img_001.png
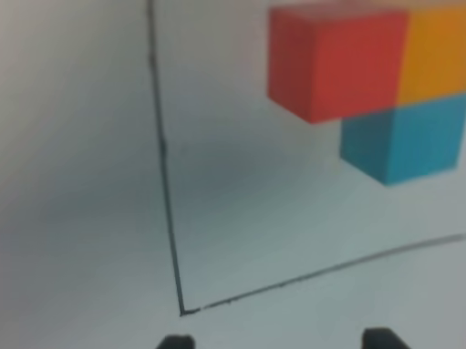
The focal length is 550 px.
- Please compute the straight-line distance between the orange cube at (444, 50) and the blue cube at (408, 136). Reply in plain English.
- Somewhere around 3.8 centimetres.
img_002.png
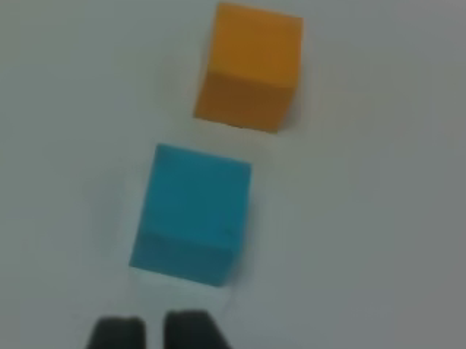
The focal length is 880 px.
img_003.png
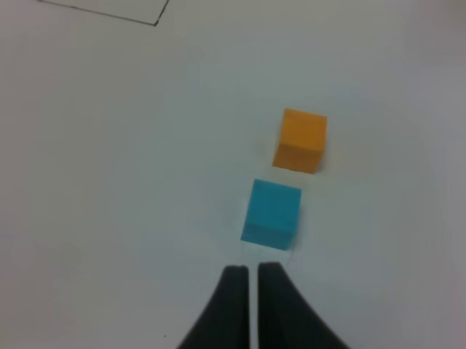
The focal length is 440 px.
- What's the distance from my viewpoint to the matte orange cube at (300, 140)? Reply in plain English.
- 38.4 centimetres.
